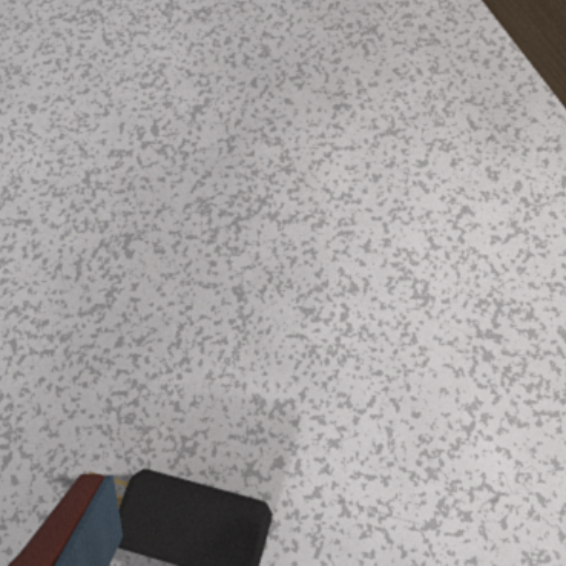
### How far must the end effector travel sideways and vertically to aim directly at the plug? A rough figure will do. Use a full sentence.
To aim the arm at the plug, jog it 5 centimeters to the left and 6 centimeters down.

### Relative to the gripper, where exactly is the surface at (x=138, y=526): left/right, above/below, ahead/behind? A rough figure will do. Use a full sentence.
The displacement from the fingertips to the surface at (x=138, y=526) in the end-effector frame is 7 centimeters to the left, 6 centimeters down and 6 centimeters forward.

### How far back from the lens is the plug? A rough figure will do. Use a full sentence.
Looking through the camera, the plug is about 20 centimeters away.

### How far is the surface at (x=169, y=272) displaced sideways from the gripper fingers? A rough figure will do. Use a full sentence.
The side-to-side move that centers the gripper on the surface at (x=169, y=272) is 8 centimeters to the left.

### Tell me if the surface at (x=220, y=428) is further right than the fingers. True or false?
False.

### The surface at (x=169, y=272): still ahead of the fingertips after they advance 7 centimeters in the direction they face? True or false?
True.

